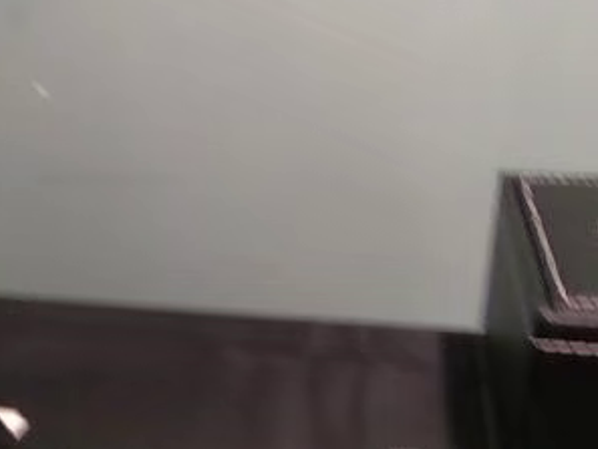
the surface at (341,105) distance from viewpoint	0.690 metres
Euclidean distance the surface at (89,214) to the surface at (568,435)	0.558 metres
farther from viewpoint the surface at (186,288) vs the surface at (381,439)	The surface at (186,288)
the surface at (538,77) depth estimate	0.672 metres
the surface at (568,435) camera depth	0.282 metres
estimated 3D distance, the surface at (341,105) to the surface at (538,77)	0.156 metres
